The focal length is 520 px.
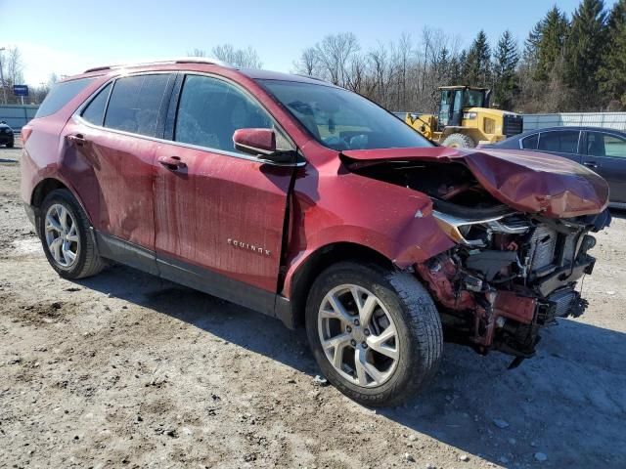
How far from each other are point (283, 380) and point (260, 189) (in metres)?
1.22

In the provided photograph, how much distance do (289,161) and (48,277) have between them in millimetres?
3152

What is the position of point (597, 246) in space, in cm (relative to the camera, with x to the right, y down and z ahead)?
(382, 16, 698)

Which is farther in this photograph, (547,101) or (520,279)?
(547,101)

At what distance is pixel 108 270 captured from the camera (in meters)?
5.26

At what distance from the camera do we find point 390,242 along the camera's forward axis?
268cm

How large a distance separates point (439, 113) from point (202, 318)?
18.4 meters

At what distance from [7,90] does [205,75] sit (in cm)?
7604

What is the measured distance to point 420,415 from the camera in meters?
2.97

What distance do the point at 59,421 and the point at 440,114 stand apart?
1980cm

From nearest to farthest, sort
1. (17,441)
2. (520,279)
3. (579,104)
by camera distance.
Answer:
(17,441)
(520,279)
(579,104)

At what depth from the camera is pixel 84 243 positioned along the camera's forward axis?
457 centimetres

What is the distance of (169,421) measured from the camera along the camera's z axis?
281 centimetres

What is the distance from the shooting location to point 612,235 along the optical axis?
7750mm

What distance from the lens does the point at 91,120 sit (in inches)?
175

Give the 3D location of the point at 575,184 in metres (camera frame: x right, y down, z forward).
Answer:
(1.51, -0.29, 2.98)

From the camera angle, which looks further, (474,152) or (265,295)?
(265,295)

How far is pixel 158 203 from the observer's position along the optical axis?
379cm

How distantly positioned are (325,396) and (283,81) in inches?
86.7

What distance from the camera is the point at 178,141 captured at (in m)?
3.74

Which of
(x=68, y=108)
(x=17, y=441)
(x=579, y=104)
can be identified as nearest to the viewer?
(x=17, y=441)

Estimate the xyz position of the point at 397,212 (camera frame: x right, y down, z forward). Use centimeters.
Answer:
(44, -11, 271)
